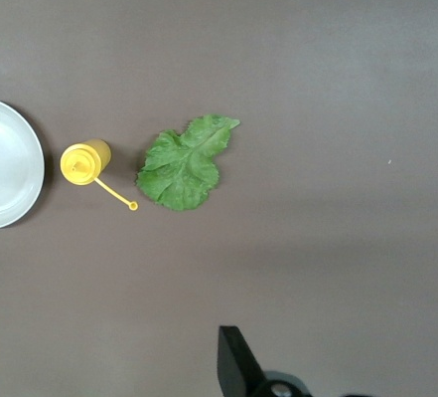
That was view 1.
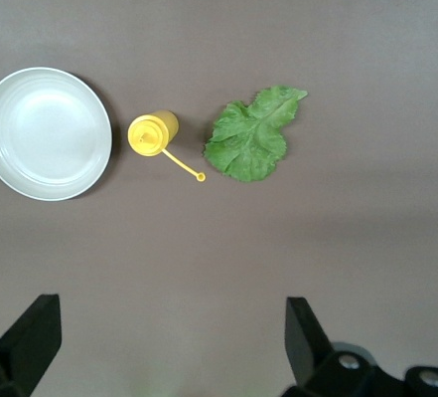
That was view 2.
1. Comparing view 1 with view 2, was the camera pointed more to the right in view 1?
yes
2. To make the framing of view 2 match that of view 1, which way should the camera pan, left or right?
right
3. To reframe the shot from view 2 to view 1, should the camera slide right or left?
right
